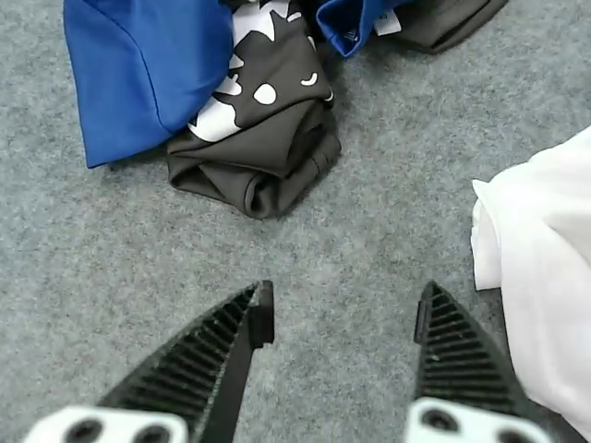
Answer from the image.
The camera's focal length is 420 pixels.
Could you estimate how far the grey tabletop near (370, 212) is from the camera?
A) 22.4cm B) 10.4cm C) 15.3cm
A

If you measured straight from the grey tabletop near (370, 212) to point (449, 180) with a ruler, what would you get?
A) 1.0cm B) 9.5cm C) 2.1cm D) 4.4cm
D

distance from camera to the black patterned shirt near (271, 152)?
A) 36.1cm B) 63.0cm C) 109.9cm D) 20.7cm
D

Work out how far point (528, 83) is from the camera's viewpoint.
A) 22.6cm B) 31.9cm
A

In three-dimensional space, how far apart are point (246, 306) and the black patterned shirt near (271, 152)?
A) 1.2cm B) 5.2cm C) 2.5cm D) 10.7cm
D

